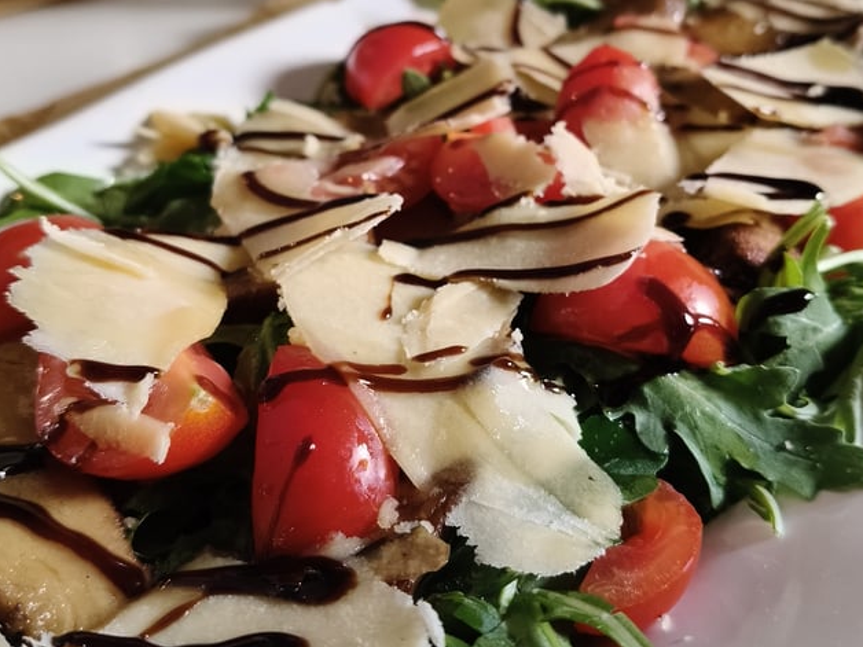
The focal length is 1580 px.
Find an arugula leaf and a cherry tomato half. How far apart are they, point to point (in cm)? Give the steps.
Arugula leaf: at (748, 434), depth ≈ 22.9 cm
Cherry tomato half: at (315, 460), depth ≈ 20.8 cm
Gap across the image ≈ 6.1 cm
Depth gap = 22.9 - 20.8 = 2.1 cm
Straight-line distance = √(gap across the image² + depth gap²) = √(6.1² + 2.1²) = 6.5 cm
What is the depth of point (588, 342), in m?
0.24
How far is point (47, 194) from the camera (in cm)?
28.4
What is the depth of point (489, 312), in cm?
23.0
